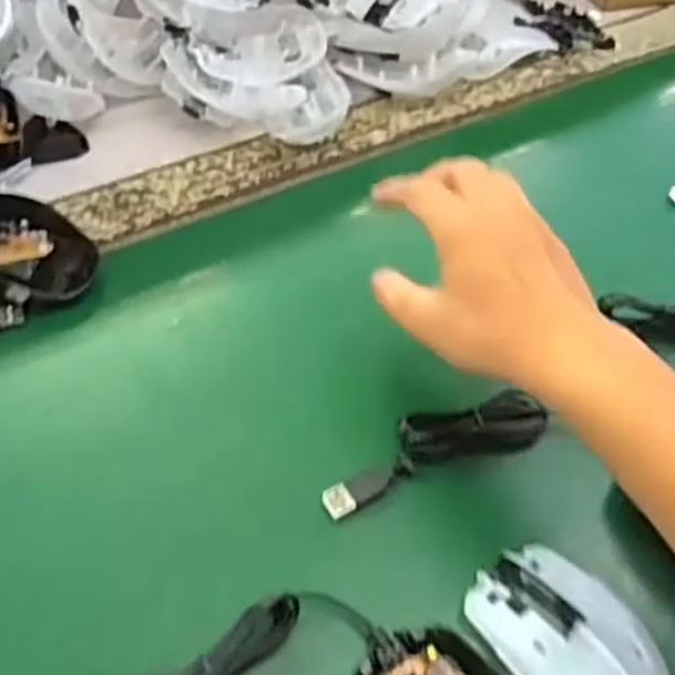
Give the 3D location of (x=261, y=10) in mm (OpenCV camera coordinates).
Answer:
(-54, -229, 566)

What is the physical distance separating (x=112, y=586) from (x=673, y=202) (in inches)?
18.54

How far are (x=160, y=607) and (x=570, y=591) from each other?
313 mm

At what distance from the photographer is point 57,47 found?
0.529 m

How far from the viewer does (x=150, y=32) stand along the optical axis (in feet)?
1.875

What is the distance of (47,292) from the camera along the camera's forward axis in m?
0.447

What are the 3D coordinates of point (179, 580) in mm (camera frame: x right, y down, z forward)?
(-112, 170, 589)

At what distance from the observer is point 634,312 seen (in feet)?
1.610

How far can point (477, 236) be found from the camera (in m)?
0.375

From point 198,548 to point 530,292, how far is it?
34.5 cm

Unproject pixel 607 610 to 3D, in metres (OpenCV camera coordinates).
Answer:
(0.117, 0.118, 0.372)

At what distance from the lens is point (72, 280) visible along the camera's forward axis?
0.457 m

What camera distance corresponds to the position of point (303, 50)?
577mm

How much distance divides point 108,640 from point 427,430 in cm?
28.9

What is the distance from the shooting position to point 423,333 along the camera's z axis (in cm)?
38.7

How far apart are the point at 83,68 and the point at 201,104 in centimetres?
8.5

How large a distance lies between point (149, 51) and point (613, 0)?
16.62 inches

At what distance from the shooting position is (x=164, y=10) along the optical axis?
57.2 cm
